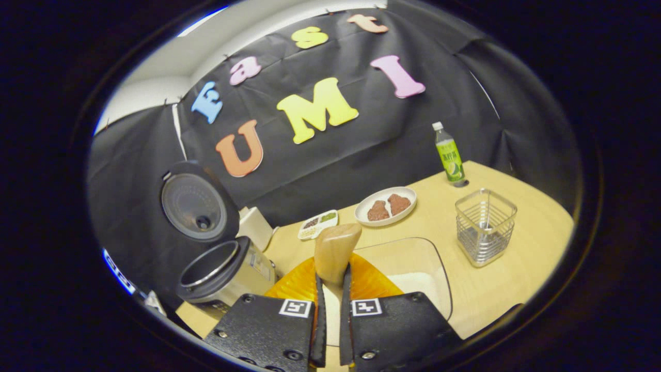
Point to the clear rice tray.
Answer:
(413, 268)

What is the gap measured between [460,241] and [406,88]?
2.415ft

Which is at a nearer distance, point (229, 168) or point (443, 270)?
point (443, 270)

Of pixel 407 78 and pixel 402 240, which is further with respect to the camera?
pixel 407 78

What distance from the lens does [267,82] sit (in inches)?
26.04

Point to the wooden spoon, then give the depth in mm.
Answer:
(335, 250), 89 mm

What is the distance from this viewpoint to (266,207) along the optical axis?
846 mm

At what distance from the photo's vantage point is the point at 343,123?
2.320 ft

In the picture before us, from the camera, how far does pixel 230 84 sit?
657 mm

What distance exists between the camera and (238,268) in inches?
7.86

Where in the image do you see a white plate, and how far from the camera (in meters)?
(386, 206), 0.513 meters

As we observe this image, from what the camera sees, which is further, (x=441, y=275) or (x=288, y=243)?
(x=288, y=243)

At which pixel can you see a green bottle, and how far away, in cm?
(448, 154), 37.3 cm

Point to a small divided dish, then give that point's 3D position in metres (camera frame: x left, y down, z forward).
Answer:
(317,225), at (0.047, 0.145, 0.589)

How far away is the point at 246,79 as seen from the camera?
647 mm

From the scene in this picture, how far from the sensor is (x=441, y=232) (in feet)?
0.934

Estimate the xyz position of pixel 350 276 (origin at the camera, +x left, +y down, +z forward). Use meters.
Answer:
(-0.013, 0.062, 0.091)

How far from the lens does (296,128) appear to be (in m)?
0.740

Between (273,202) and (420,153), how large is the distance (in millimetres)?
784

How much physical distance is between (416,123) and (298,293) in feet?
2.650

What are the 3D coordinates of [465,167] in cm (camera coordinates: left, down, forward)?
(-54.4, -10.4, 49.6)

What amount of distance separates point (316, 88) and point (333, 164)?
17.54 inches
